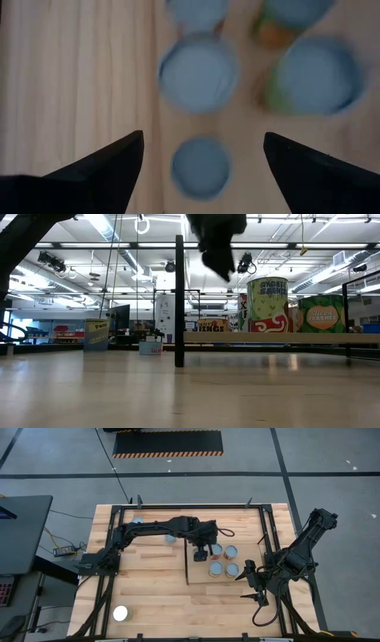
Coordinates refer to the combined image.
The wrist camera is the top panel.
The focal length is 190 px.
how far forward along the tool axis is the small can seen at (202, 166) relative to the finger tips Roughly 2.7 in.
